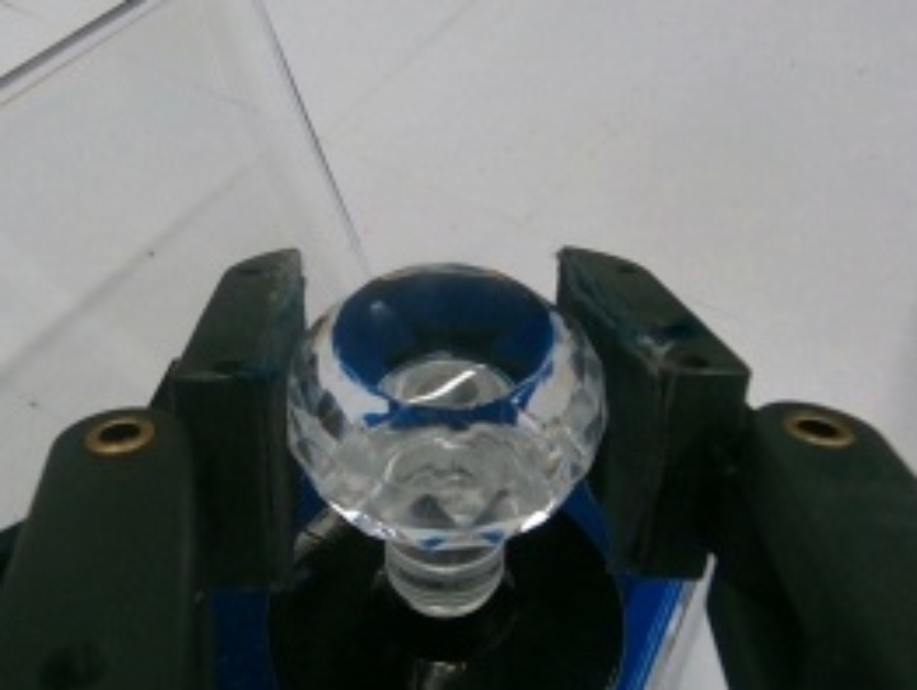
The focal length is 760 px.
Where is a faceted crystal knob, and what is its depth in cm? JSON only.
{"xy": [446, 376], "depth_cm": 8.9}
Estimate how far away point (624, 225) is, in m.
0.224
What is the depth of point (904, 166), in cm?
24.6
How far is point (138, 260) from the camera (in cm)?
20.9
